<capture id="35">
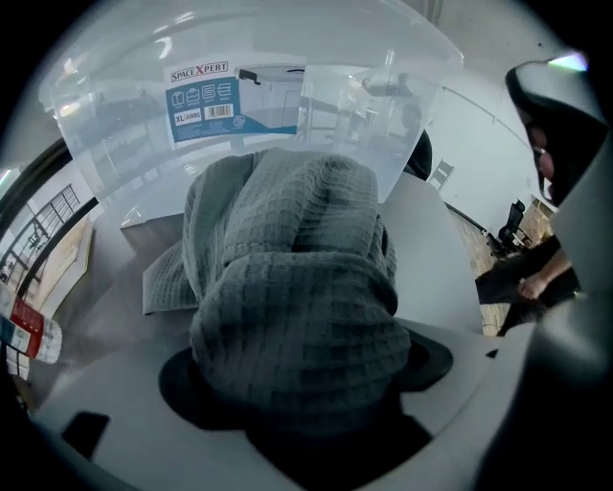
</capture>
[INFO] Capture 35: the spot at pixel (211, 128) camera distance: 4.1 inches.
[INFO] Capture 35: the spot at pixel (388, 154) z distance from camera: 7.2 inches.
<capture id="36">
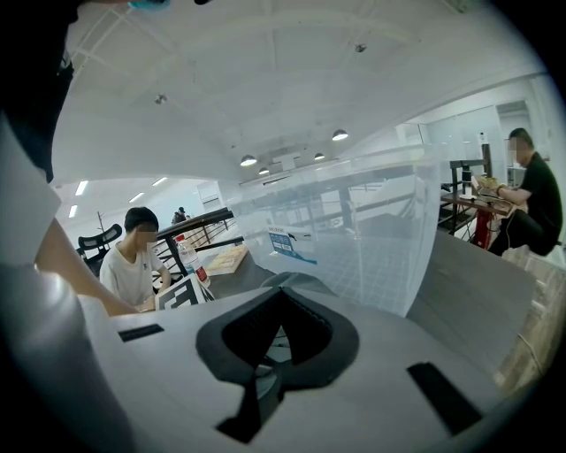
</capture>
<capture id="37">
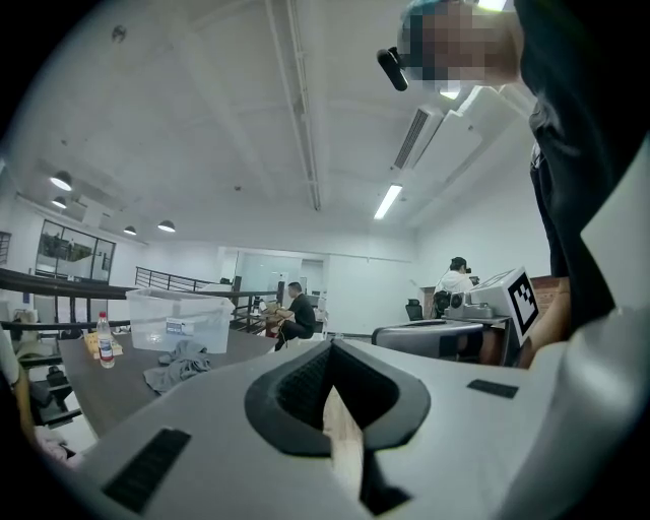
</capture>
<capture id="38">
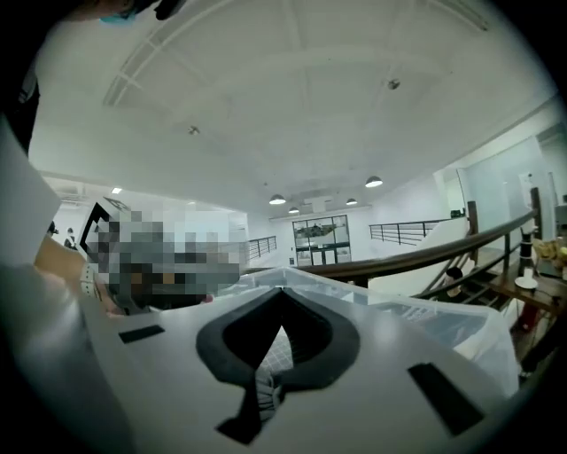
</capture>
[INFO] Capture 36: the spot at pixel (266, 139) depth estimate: 186.1 inches.
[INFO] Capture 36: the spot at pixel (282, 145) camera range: 218.8 inches.
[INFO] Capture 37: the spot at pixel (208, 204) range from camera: 167.7 inches.
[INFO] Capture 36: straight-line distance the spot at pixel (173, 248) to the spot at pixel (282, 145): 237.3 inches.
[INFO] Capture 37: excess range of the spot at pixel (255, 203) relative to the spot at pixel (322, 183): 50.5 inches.
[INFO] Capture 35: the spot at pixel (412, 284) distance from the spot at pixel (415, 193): 13.6 inches.
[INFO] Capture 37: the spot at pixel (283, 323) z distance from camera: 82.7 inches.
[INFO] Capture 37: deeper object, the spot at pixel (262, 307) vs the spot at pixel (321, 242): The spot at pixel (321, 242).
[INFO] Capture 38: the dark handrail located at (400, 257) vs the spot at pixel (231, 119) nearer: The dark handrail located at (400, 257).
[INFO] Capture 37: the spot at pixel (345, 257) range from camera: 162.0 inches.
